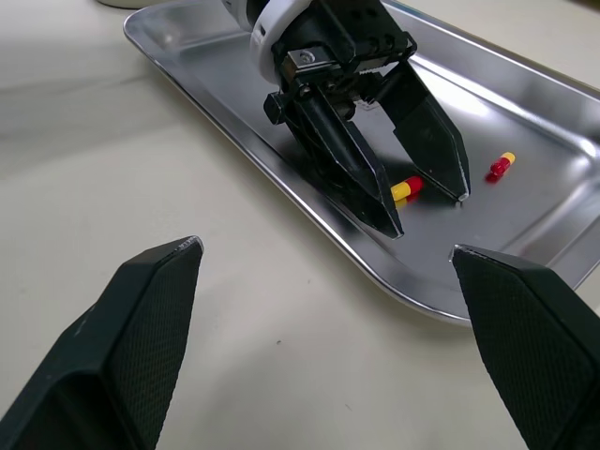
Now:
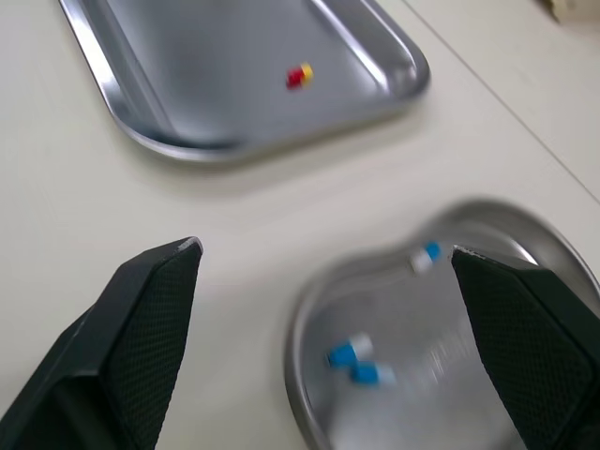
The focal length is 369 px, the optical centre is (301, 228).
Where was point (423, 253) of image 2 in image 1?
out of view
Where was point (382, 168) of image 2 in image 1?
out of view
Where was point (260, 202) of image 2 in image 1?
out of view
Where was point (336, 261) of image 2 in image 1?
out of view
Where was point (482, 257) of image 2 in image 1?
on the gripper
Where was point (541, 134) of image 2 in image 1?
out of view
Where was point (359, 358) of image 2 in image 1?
out of view
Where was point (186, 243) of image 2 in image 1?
on the gripper
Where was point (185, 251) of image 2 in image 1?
on the gripper
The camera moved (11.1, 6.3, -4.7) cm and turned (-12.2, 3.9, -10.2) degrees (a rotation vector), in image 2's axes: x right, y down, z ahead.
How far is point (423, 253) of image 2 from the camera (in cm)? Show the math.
Same point in image 1: out of view, so can't triangulate
Depth by eye ≈ 19.4 cm
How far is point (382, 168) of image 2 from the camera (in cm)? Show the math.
Same point in image 1: out of view, so can't triangulate
Depth by eye ≈ 21.9 cm
